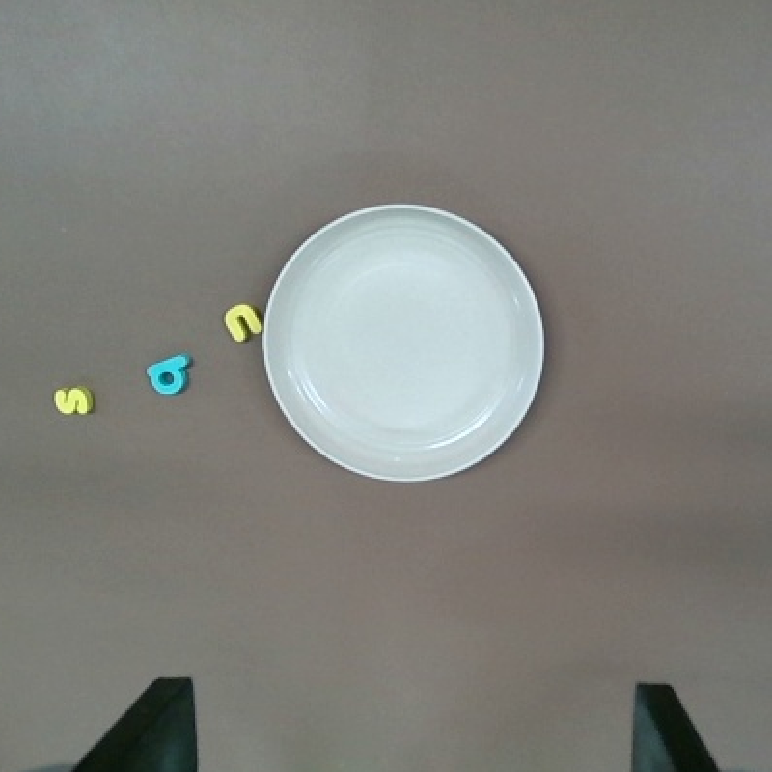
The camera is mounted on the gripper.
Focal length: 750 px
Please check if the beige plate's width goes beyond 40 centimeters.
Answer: No
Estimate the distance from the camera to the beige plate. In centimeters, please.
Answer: Roughly 55.1 centimeters
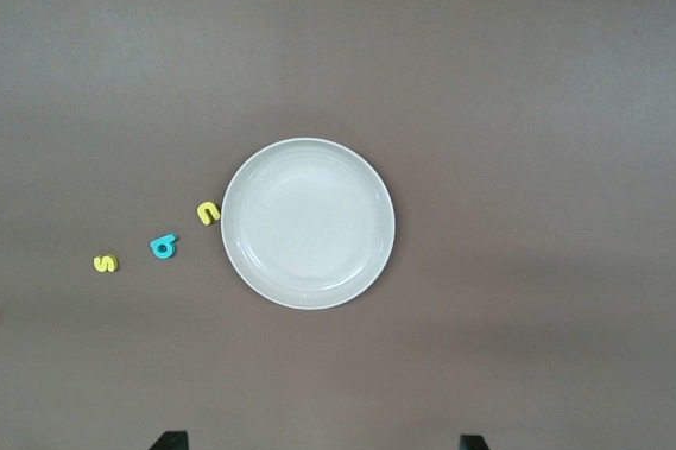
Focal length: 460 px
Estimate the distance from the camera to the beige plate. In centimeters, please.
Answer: Roughly 54.5 centimeters
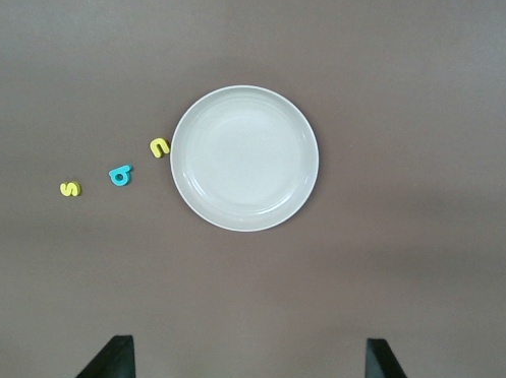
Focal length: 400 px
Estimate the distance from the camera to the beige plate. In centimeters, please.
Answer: Roughly 54.8 centimeters
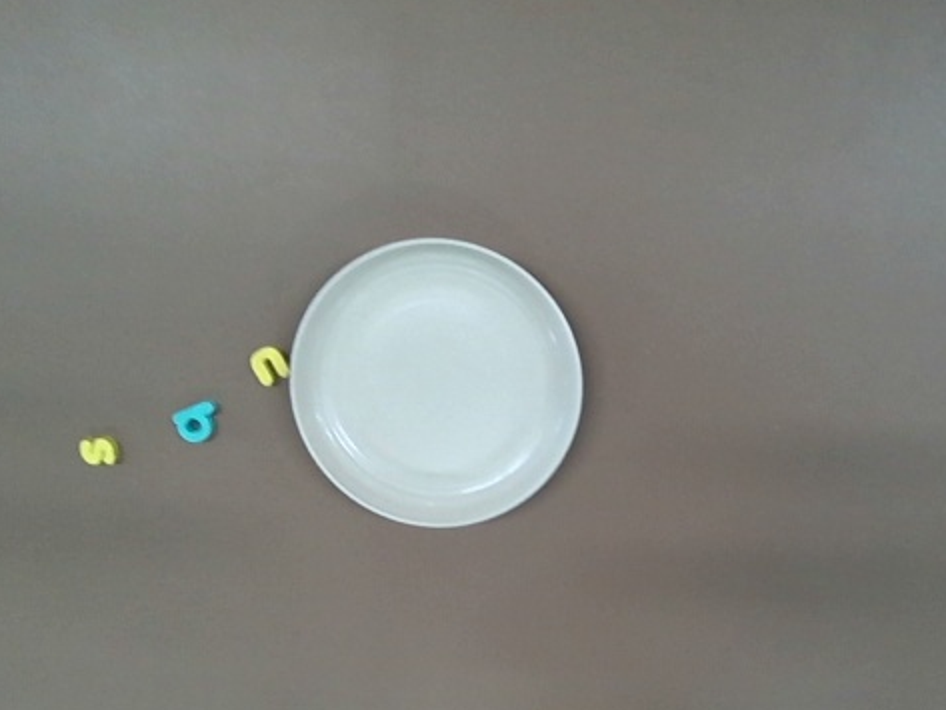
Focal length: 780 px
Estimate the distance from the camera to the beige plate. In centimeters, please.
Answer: Roughly 54.7 centimeters
